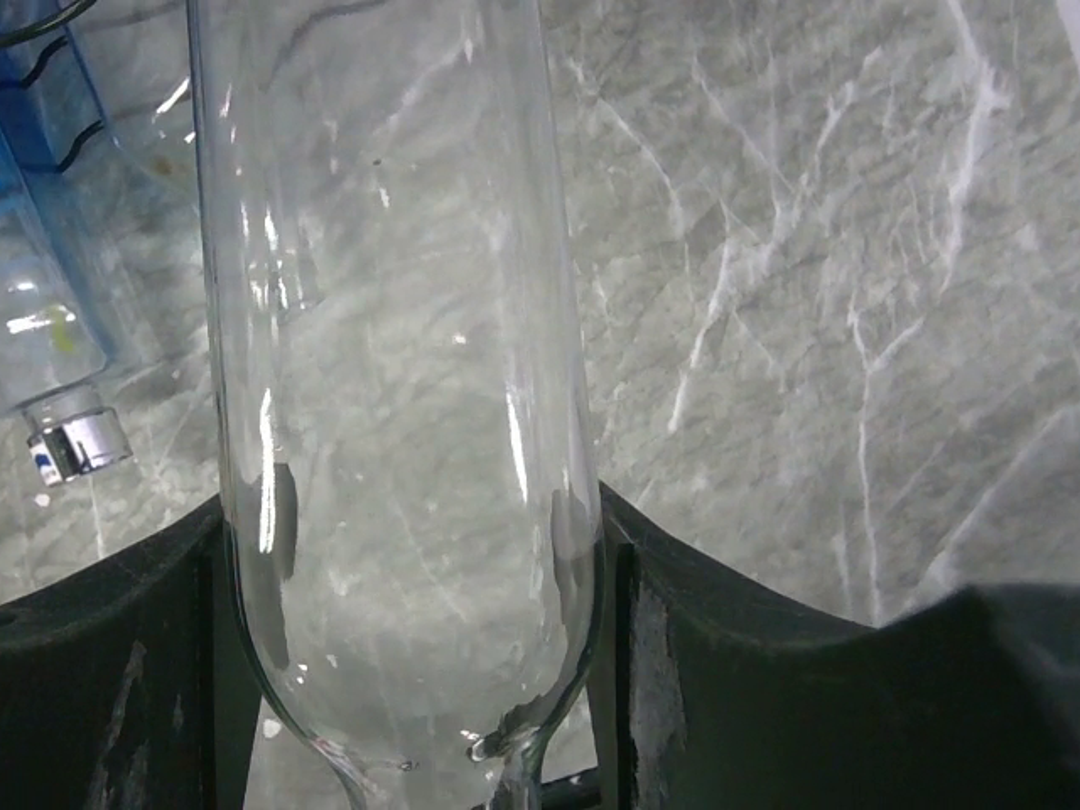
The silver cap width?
0.021m.

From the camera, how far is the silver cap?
0.282m.

